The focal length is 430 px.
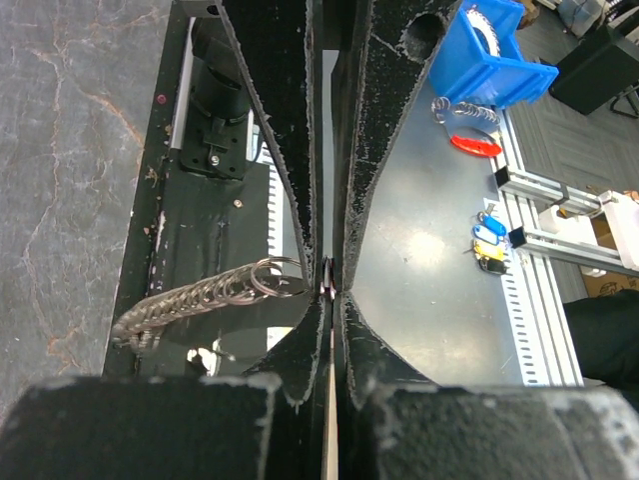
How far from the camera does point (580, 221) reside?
77.0cm

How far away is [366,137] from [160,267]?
35.5 centimetres

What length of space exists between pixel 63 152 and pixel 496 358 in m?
0.544

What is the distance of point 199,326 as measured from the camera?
40.4 cm

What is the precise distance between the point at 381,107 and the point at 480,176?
65.6cm

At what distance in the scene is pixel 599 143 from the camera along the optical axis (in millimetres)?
2817

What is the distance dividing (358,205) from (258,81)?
0.039 m

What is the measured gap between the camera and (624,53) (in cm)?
253.2

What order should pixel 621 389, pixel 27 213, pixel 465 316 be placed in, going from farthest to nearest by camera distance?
pixel 621 389, pixel 465 316, pixel 27 213

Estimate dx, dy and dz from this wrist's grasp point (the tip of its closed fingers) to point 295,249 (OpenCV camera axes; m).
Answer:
(-0.032, -0.008, 0.336)

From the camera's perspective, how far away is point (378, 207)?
0.568 m

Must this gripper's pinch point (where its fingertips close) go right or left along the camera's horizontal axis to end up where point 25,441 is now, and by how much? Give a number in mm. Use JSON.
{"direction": "left", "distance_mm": 26}

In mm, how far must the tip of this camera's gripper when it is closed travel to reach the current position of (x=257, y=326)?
291

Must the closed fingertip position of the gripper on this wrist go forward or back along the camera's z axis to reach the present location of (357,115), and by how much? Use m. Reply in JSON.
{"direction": "back", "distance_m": 0.055}

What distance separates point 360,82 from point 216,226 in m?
0.381

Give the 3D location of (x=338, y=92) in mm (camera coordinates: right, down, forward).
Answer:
(5, -34, 100)

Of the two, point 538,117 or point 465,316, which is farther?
point 538,117

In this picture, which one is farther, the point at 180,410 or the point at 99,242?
the point at 99,242

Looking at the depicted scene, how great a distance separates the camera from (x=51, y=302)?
362 mm

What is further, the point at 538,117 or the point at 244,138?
the point at 538,117

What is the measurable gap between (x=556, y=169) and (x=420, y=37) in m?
2.705

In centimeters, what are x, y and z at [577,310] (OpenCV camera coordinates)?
(49.9, 13.6, 80.7)

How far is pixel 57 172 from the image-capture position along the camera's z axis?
0.408 metres

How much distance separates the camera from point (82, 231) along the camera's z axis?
396mm

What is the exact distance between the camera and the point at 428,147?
26.21 inches

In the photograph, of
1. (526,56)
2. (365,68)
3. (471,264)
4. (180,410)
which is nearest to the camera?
(180,410)

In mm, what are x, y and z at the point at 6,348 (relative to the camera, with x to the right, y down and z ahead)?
(-238, 83, 336)
